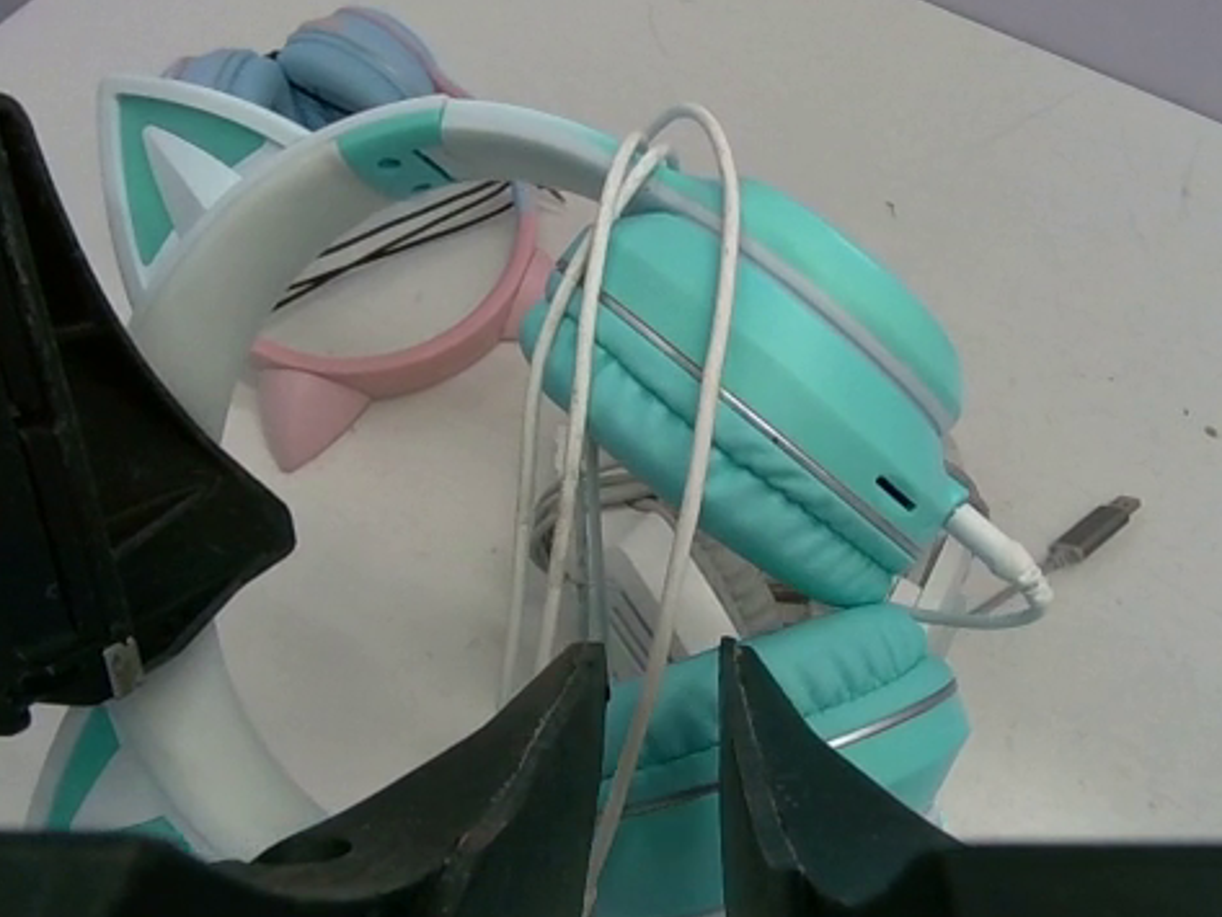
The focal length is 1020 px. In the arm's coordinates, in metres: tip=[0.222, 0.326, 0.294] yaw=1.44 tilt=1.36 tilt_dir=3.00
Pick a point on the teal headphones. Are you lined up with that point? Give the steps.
Teal headphones: at (753, 417)
Spot straight below the gripper: (658, 713)
Offset right in the image ~ 0.015 m
Offset up in the image ~ 0.045 m
Image right, in the arm's axes = (cos(yaw), sin(yaw)) = (cos(1.44), sin(1.44)) = (0.130, 0.991)
Image up, in the arm's axes = (-sin(yaw), cos(yaw)) = (-0.991, 0.130)
Move = offset right * image right + offset up * image up = 0.015 * (0.130, 0.991) + 0.045 * (-0.991, 0.130) = (-0.043, 0.021) m
Goal = tip + move = (0.222, 0.326) + (-0.043, 0.021) = (0.179, 0.347) m
Length of the move = sqrt((-0.043)**2 + 0.021**2) = 0.048 m
Lined up (within 0.02 m)? 0.048 >= 0.02, so no
